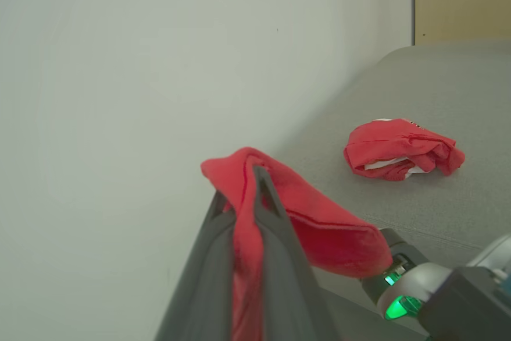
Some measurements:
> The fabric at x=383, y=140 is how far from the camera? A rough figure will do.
45 centimeters.
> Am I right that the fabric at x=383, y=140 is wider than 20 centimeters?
No.
